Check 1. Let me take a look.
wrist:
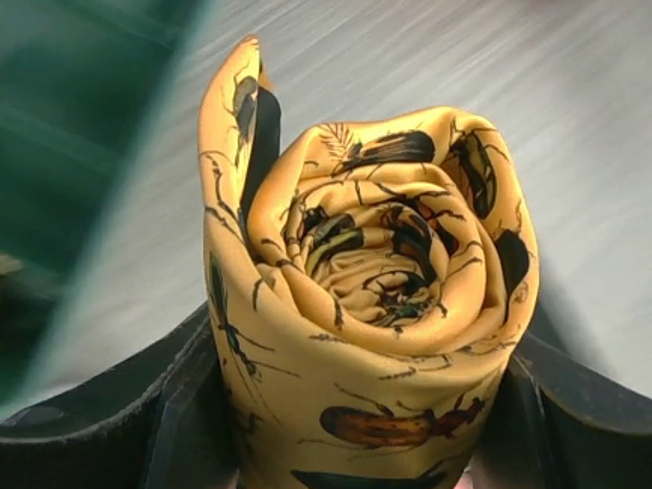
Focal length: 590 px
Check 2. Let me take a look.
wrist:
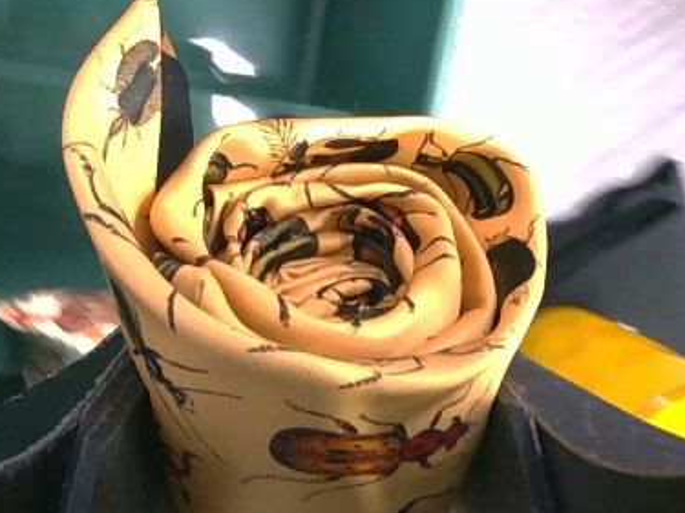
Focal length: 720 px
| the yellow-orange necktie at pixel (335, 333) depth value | 3.4 inches |
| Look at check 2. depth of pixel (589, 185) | 13.0 inches |
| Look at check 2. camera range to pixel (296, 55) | 10.3 inches |
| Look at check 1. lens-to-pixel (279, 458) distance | 3.9 inches |
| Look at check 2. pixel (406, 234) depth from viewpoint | 4.2 inches |
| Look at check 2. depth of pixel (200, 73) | 9.9 inches |
